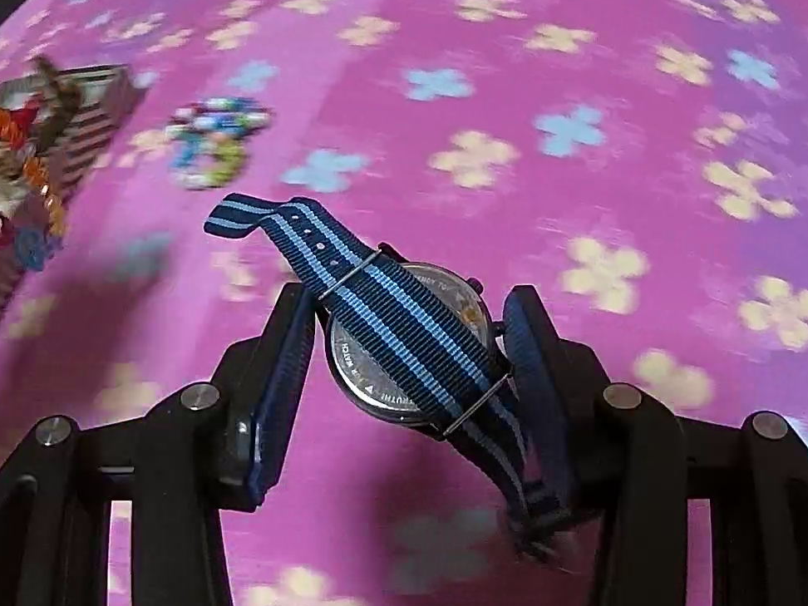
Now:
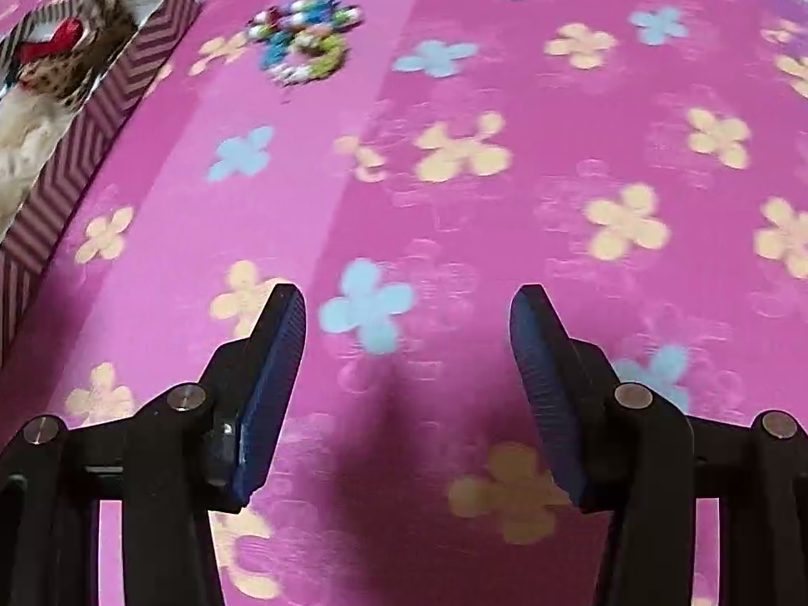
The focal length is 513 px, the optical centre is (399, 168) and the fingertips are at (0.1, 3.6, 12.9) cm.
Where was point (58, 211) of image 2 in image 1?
out of view
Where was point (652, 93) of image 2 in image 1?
[534, 217]
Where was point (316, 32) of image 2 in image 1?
[218, 138]
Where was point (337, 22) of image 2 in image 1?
[238, 127]
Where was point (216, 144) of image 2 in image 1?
[126, 243]
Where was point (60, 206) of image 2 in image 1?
[0, 285]
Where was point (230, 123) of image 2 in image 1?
[140, 224]
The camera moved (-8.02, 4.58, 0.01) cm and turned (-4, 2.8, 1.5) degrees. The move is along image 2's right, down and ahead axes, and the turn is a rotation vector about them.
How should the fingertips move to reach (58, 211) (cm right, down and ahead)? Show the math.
Match in image 1: out of view, so can't triangulate
Estimated depth ≈ 25.3 cm
Right of the camera ≈ -20.1 cm
Down from the camera ≈ 2.5 cm
Offset = (right, down, depth) - fingertips = (-20.1, 2.5, 25.3) - (0.1, 3.6, 12.9) = (-20.2, -1.1, 12.4) cm
Would closing now pinch that exact spot? no
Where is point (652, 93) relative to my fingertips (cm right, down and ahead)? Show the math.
Match in image 1: (534, 217)
Lens distortion: too large to triangulate
Estimated depth ≈ 24.8 cm
Right of the camera ≈ 13.5 cm
Down from the camera ≈ -4.0 cm
Offset = (right, down, depth) - fingertips = (13.5, -4.0, 24.8) - (0.1, 3.6, 12.9) = (13.4, -7.6, 11.9) cm
Would closing now pinch that exact spot? no
